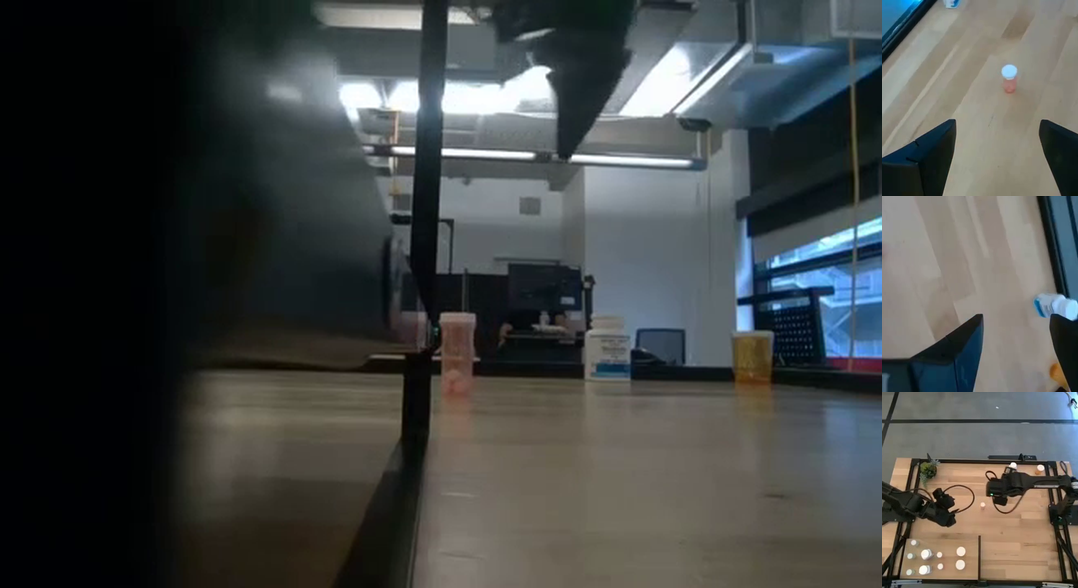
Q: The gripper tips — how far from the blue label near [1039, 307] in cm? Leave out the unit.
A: 27.9
